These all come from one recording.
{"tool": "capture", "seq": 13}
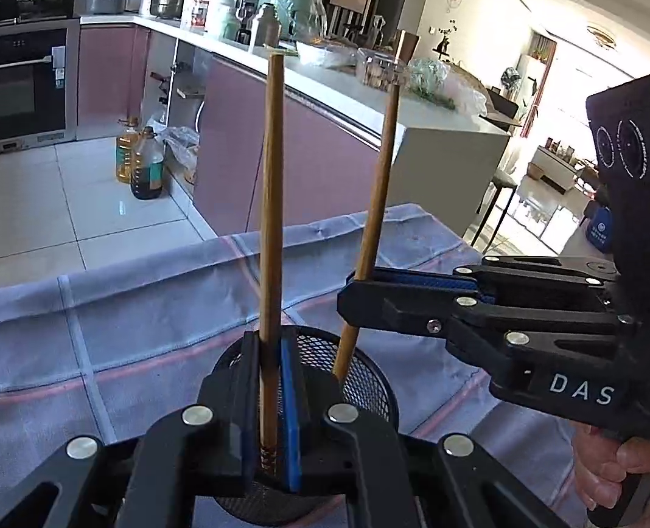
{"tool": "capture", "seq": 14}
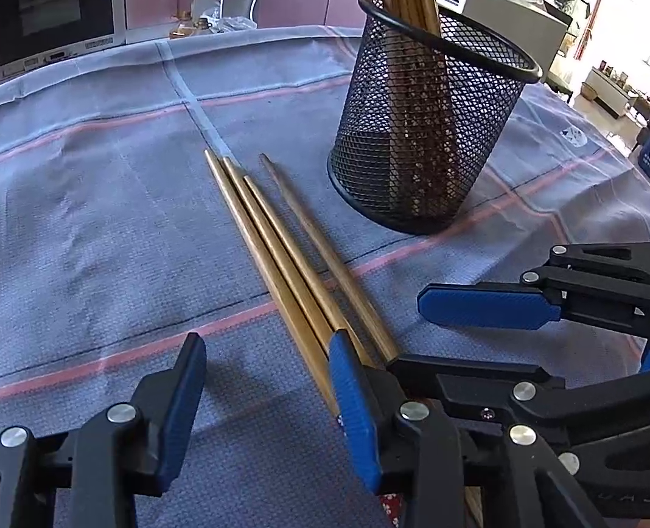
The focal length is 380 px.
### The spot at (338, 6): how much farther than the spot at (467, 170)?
The spot at (338, 6) is 26.5 inches farther back.

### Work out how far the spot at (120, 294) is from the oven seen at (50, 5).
Approximately 89.5 inches.

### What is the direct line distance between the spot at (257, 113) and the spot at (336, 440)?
Roughly 7.6 inches in a straight line.

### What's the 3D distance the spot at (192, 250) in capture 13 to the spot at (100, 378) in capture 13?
That's roughly 6.2 inches.

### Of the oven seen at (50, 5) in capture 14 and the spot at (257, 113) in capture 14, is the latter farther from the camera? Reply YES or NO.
NO

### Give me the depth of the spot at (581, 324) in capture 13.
Its depth is about 4.1 inches.

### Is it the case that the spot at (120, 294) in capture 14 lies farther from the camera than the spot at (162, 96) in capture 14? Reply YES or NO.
NO

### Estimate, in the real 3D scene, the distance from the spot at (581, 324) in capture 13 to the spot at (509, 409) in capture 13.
That's roughly 10.2 inches.

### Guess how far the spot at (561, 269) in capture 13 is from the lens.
Roughly 6.0 inches.

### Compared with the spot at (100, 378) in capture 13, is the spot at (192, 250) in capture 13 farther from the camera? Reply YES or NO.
YES

